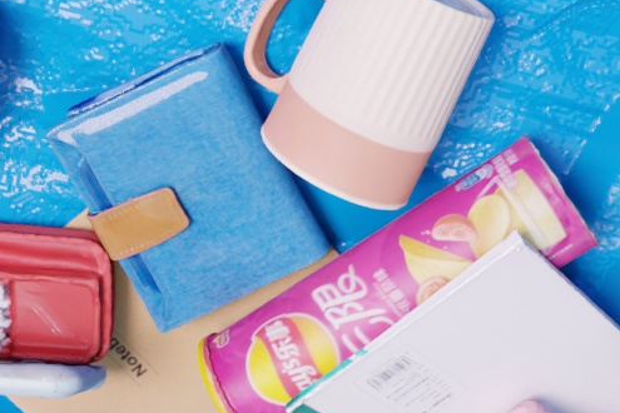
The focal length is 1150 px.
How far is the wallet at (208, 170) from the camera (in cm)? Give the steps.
Endpoints: (131, 80), (243, 295)
Actual span ≈ 12.9 cm
Apparent span = √((243 − 131)² + (295 − 80)²) = 242 px
Depth = focal length × actual span / apparent span = 1150 × 12.9 / 242 = 61.3 cm
